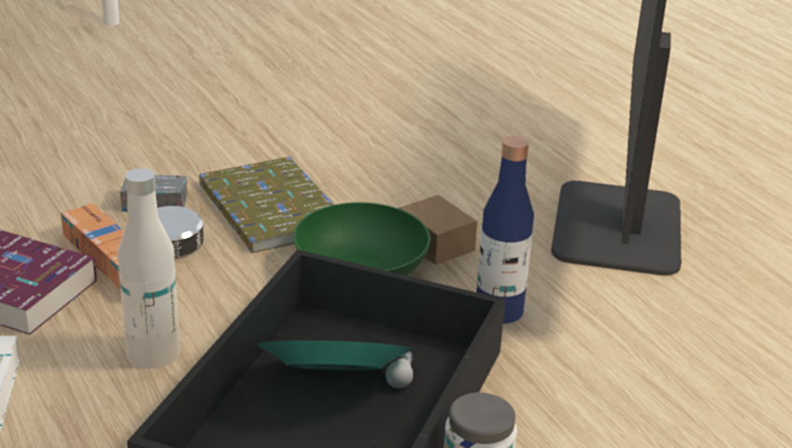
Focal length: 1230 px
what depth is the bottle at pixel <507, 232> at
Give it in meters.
1.42
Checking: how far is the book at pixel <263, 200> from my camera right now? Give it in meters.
1.68
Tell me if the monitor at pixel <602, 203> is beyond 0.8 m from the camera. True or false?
true
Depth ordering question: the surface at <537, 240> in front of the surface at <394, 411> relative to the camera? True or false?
false
